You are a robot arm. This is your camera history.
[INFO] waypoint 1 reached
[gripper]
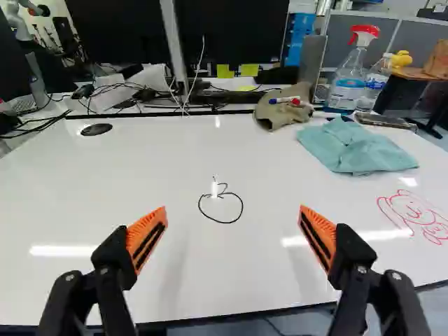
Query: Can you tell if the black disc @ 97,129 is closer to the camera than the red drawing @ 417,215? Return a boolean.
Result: false
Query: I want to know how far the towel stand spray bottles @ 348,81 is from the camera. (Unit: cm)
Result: Around 56 centimeters.
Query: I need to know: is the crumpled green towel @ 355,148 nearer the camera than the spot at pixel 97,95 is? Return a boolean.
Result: true
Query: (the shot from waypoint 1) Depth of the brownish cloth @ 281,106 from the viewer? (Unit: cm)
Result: The camera is 61 centimeters from the brownish cloth @ 281,106.
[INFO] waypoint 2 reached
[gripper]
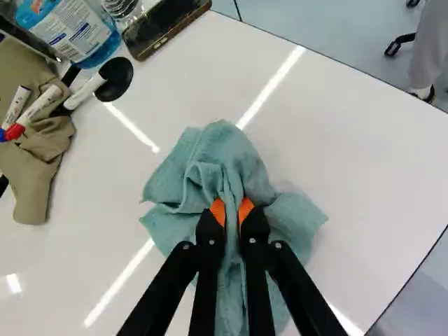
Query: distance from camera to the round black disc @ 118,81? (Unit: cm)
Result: Looks like 30 centimeters.
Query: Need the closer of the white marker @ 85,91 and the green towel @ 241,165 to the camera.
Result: It looks like the green towel is nearer.
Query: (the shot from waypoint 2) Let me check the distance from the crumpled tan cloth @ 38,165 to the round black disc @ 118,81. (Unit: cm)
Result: approx 20 centimeters
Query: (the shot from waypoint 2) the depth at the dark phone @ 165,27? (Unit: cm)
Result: 28 centimeters or so.
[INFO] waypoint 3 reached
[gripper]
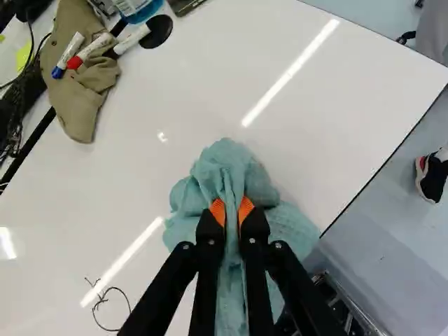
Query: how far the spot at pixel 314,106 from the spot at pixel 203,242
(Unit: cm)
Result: Looks like 25 centimeters.
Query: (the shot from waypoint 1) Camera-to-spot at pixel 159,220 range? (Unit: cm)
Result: Depth: 17 centimeters.
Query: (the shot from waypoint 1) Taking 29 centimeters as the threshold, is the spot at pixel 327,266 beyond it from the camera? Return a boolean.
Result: false
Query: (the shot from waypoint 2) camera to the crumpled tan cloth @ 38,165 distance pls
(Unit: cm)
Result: That's 28 centimeters.
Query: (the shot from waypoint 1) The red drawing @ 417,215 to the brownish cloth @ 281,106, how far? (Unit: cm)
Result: Best guess: 48 centimeters.
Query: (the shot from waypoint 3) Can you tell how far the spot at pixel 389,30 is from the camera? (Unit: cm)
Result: Roughly 99 centimeters.
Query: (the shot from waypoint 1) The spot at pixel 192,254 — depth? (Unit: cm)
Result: That's 23 centimeters.
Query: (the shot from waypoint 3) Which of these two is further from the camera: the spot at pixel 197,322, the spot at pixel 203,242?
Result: The spot at pixel 203,242 lies farther out.
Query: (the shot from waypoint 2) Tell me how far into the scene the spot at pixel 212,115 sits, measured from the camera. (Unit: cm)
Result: Around 24 centimeters.
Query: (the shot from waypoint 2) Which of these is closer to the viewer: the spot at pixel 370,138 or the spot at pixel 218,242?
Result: the spot at pixel 218,242
